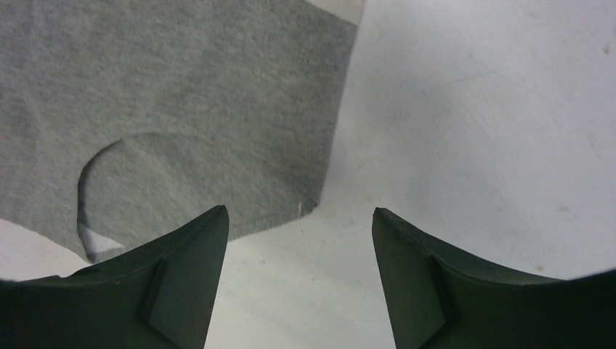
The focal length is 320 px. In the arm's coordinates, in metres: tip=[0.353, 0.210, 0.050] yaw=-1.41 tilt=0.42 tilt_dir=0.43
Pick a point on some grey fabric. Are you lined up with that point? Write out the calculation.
Grey fabric: pixel (176, 94)
Spot straight below the gripper: (307, 176)
Error right in the image: about -0.071 m
Error up in the image: about 0.046 m
Image right, in the arm's axes = (cos(yaw), sin(yaw)) = (cos(-1.41), sin(-1.41)) = (0.160, -0.987)
Image up, in the arm's axes = (-sin(yaw), cos(yaw)) = (0.987, 0.160)
Move = error right * image right + error up * image up = -0.071 * (0.160, -0.987) + 0.046 * (0.987, 0.160) = (0.034, 0.077) m
New position = tip + move = (0.353, 0.210) + (0.034, 0.077) = (0.387, 0.287) m
Distance to move = sqrt(0.034^2 + 0.077^2) = 0.084 m
Lined up (within 0.02 m)? 0.084 >= 0.02, so no
